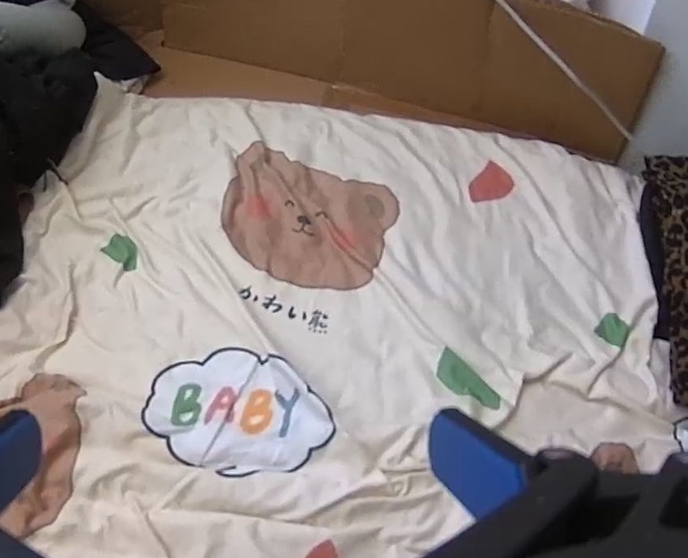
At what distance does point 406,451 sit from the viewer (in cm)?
50.9

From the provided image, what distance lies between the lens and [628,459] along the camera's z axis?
52.9 cm

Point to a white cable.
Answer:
(558, 58)

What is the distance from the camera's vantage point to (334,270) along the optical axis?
62.2 centimetres

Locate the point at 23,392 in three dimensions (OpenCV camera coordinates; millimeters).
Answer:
(-292, 107, 489)

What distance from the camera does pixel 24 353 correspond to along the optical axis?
0.511 m

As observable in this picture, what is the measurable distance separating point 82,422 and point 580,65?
71.2 cm

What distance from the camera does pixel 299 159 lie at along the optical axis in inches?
27.58

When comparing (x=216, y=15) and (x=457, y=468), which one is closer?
(x=457, y=468)

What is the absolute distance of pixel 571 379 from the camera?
1.888ft

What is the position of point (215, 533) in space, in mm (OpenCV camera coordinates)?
(-98, 207, 449)

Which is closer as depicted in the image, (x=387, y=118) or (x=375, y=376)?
(x=375, y=376)

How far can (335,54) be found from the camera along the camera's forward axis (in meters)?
0.801

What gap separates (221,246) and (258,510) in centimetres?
28.0

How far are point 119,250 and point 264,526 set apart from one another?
32.3cm

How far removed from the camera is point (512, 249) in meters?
0.665

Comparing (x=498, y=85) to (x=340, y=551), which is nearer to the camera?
(x=340, y=551)

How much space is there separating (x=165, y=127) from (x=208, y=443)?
0.402 meters
